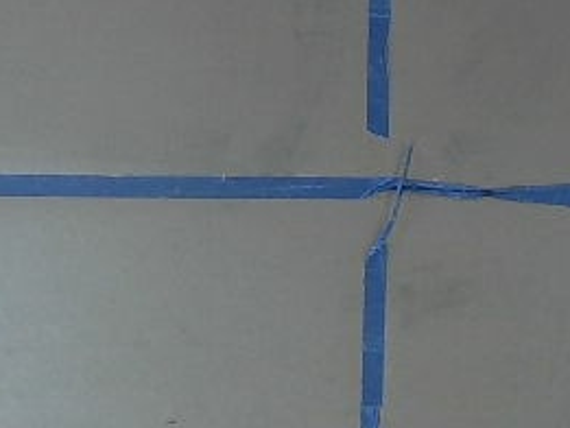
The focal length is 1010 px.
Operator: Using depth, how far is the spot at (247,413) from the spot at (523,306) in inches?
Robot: 5.4
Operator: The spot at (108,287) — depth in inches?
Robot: 18.2
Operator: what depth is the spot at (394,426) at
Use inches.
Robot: 18.4
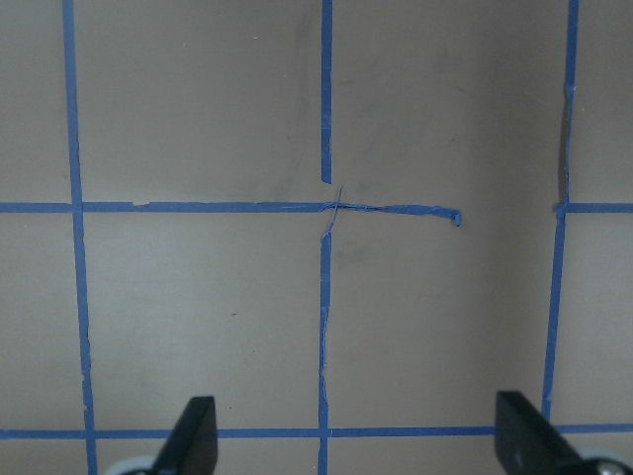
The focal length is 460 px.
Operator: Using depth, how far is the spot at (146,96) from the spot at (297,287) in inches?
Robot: 9.2
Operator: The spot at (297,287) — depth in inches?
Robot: 18.3
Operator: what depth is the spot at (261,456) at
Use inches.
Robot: 19.1
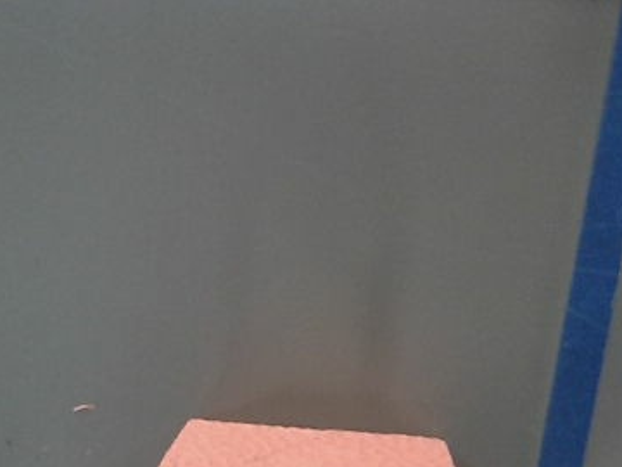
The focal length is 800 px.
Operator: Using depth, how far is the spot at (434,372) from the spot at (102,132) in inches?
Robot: 3.7
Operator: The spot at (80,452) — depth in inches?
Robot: 7.2
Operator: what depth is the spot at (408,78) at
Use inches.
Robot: 7.2
